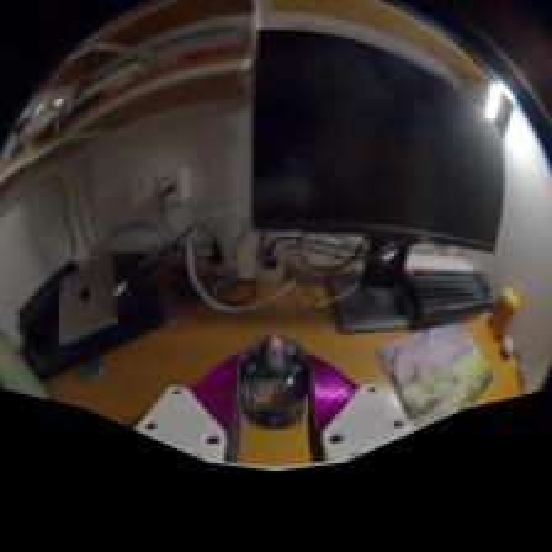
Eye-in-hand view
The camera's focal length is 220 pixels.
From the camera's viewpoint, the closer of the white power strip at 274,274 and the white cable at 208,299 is the white cable.
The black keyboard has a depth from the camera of 36.9 centimeters.
